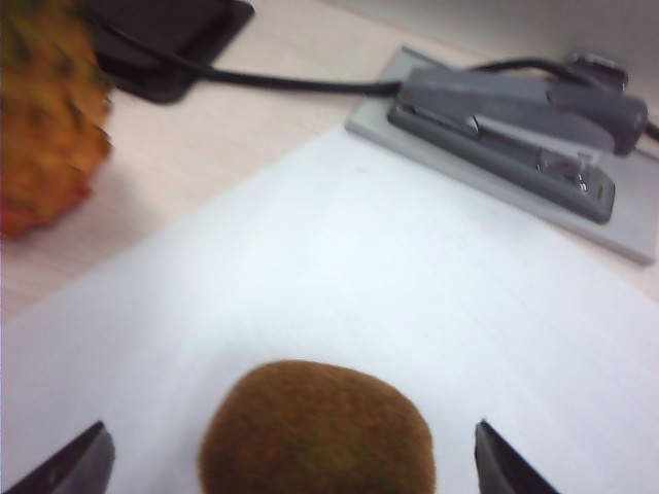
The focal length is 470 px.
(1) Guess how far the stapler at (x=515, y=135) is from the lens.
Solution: 10.0 in
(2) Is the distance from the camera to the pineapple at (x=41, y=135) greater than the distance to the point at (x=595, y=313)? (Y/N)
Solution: N
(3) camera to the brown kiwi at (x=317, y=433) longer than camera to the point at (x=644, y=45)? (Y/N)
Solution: N
